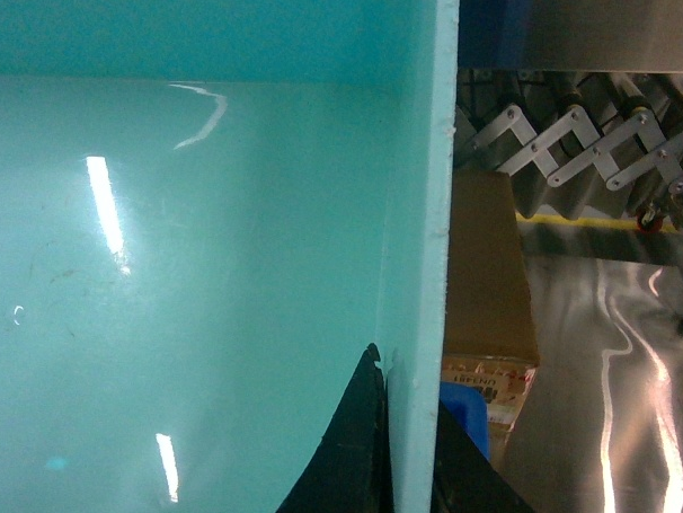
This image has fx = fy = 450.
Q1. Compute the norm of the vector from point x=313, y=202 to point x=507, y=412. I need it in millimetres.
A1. 866

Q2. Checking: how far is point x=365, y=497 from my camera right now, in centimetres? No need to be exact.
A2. 6

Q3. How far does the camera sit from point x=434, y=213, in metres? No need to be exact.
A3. 0.07

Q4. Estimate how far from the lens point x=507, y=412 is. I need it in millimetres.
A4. 898

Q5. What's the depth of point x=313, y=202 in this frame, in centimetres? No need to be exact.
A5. 18

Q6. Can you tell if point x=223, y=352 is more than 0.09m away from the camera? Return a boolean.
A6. True

